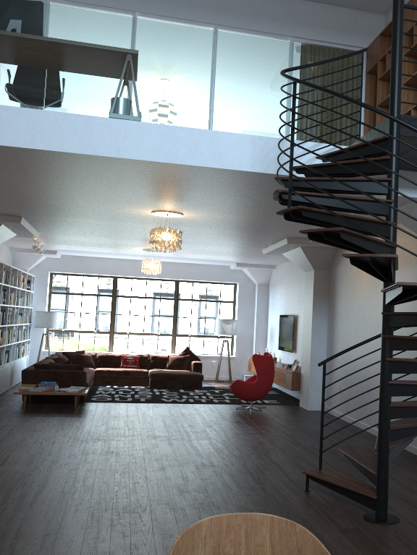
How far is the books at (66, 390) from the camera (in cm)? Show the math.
Opposite edges: (55, 389), (81, 390)
Actual span ≈ 44.3 cm
Apparent span = sqrt((81 - 55)^2 + (390 - 389)^2) = 26 px
Focal length ≈ 640 px
Distance = focal length * actual span / apparent span = 640 * 44.3 / 26 = 1090.5 cm
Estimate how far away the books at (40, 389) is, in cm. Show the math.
Opposite edges: (29, 389), (54, 389)
Actual span ≈ 41.1 cm
Apparent span = 54 - 29 = 25 px
Distance = focal length * actual span / apparent span = 640 * 41.1 / 25 = 1052.2 cm
